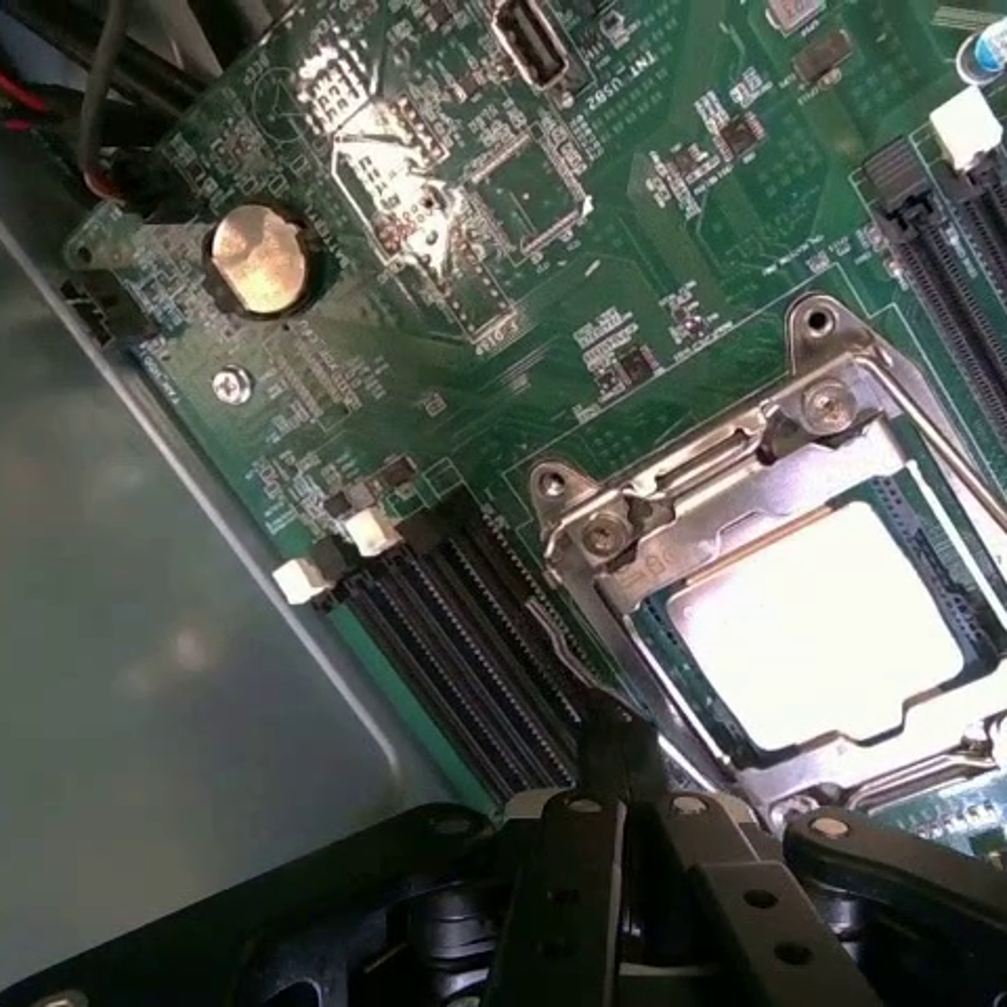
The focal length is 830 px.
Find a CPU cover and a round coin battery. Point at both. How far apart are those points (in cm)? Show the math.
CPU cover: pixel (716, 479), depth ≈ 14.5 cm
Round coin battery: pixel (265, 259), depth ≈ 15.3 cm
Difference across the image ≈ 9.2 cm
Depth difference = 15.3 - 14.5 = 0.8 cm
Straight-line distance = √(difference across the image² + depth difference²) = √(9.2² + 0.8²) = 9.2 cm
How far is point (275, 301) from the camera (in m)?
0.156
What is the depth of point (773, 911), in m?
0.081
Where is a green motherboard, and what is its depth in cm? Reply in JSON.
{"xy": [569, 231], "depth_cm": 14.3}
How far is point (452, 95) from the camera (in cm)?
14.1
